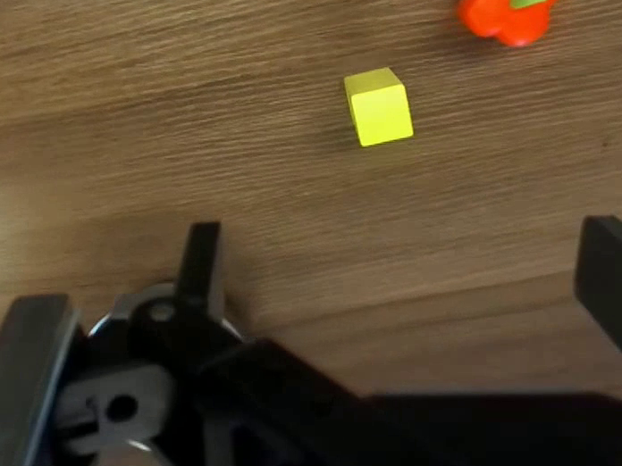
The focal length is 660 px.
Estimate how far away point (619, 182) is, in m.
0.448
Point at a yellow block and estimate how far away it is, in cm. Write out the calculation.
Location: (375, 90)
Edges: (371, 70), (386, 141)
Apparent size = sqrt((386 - 371)**2 + (141 - 70)**2) = 73 px
Real size ~ 4.7 cm
Distance = focal length * real size / apparent size = 660 * 4.7 / 73 = 42.5 cm
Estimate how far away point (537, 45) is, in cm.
42.1
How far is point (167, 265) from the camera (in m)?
0.471
